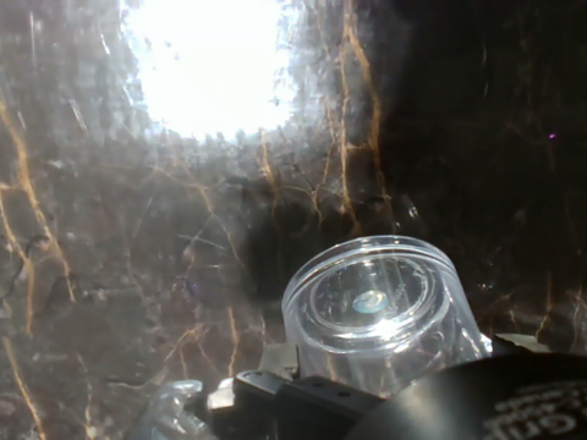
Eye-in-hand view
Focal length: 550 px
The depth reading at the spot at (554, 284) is 0.26 metres.
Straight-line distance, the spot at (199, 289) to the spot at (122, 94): 0.09 metres.
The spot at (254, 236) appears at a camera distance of 0.25 metres.
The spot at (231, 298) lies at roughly 0.26 metres from the camera.
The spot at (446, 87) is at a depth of 0.22 metres.
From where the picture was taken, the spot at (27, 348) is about 0.26 metres away.
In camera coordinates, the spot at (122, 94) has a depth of 0.22 metres.
